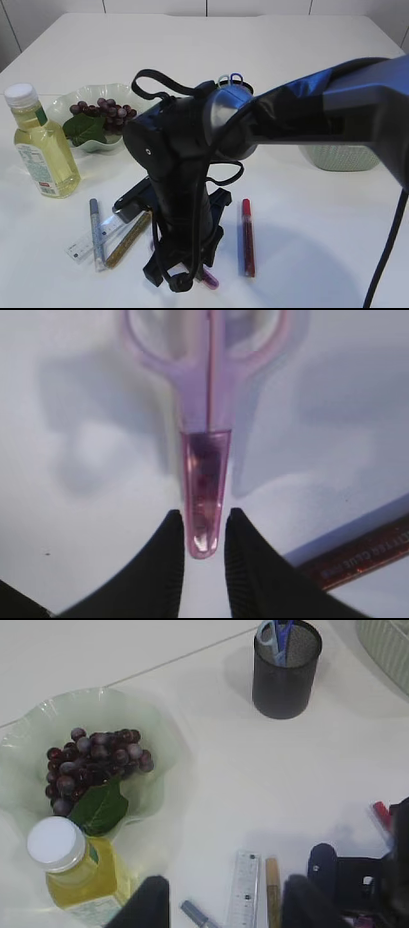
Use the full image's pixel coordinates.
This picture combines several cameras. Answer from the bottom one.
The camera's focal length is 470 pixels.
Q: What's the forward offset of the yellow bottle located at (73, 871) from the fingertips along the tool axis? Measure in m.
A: 0.222 m from the fingertips.
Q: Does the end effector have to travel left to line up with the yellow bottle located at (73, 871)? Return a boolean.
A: True
